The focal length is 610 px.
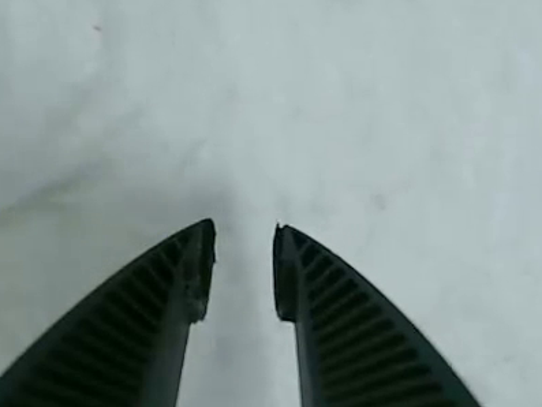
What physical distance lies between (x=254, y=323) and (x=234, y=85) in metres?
0.059

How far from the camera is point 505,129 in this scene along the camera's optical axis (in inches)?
6.12

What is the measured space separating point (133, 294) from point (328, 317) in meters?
0.034

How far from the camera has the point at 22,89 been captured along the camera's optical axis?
0.461 ft

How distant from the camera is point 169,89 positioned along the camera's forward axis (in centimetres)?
14.5

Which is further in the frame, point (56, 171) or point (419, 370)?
point (56, 171)

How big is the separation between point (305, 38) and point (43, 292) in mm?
87

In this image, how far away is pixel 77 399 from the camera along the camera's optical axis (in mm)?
84

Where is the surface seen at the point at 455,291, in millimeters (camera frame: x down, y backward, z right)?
(23, -162, 48)

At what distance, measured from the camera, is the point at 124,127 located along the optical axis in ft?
0.477

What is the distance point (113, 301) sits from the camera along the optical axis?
0.104 meters

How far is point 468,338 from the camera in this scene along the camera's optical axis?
0.537ft

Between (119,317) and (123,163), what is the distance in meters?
0.055

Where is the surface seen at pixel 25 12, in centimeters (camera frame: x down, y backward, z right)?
(-4.3, -13.8, -5.5)

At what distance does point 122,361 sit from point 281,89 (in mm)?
79

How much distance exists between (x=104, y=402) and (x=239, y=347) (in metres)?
0.073

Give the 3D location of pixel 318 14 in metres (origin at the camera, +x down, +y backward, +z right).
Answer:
(-0.045, -0.146, 0.011)

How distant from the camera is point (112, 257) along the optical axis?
149 millimetres

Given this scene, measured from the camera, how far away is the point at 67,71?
14.1cm

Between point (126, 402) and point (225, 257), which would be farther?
point (225, 257)

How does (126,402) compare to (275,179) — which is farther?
(275,179)
